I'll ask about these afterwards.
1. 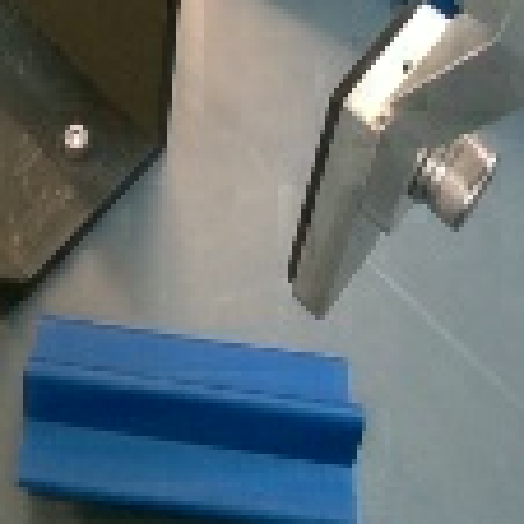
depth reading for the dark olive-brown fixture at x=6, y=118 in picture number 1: 28 centimeters
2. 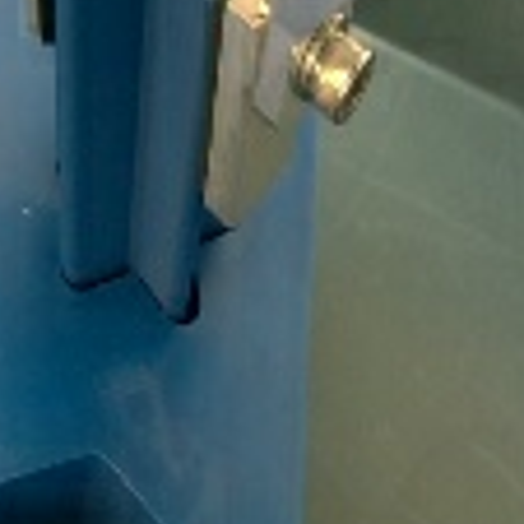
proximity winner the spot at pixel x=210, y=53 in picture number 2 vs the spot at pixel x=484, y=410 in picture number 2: the spot at pixel x=210, y=53 in picture number 2
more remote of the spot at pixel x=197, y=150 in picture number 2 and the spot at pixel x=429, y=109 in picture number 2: the spot at pixel x=429, y=109 in picture number 2
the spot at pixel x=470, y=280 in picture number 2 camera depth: 27 centimeters
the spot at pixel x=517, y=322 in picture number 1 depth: 30 centimeters
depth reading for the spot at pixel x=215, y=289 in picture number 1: 28 centimeters
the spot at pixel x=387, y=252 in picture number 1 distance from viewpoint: 30 centimeters
